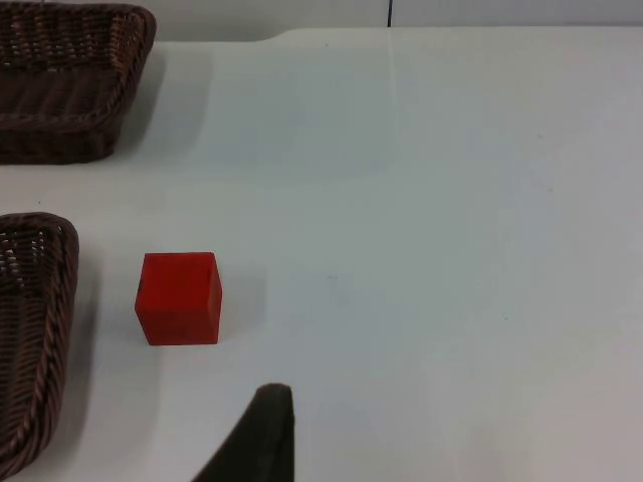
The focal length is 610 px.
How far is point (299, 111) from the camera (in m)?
0.621
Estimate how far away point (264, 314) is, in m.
0.460
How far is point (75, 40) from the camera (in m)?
0.634
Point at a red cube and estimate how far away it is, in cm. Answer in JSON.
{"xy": [180, 299], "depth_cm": 40.6}
